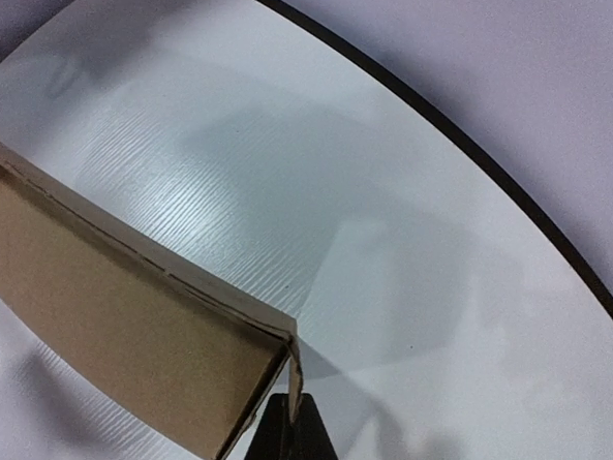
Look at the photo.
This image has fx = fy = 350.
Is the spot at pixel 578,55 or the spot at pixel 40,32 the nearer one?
The spot at pixel 578,55
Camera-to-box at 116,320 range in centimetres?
12.9 cm
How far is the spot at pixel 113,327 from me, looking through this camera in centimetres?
12.9 cm
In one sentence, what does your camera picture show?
It shows a brown cardboard box or tray on a white surface with a curved dark edge, with my dark gripper tips at its corner.
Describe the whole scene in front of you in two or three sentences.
A brown cardboard box or tray with thin raised edges sits on a smooth white surface, with one corner close to the tips of my dark gripper. The white surface has a curved dark edge, and beyond it is a plain pale area. Soft shadows and reflections fall across the surface.
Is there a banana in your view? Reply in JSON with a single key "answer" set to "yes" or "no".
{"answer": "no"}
